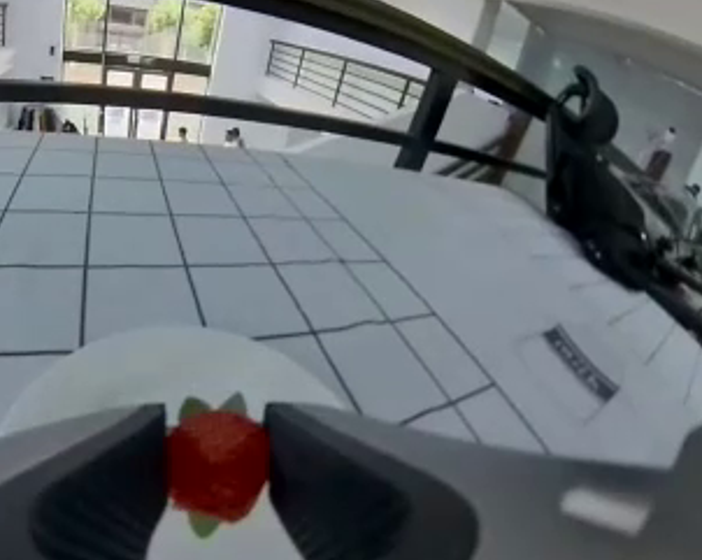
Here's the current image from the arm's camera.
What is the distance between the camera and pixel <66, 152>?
~25.9 cm
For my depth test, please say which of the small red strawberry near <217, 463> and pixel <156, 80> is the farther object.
pixel <156, 80>
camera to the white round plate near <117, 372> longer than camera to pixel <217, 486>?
yep
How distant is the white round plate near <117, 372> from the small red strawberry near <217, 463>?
~7.0 cm
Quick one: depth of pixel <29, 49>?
~326.2 cm
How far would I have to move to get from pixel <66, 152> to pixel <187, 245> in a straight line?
~20.0 cm
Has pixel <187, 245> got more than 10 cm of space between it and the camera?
yep
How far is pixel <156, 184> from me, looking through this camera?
~28.0 cm
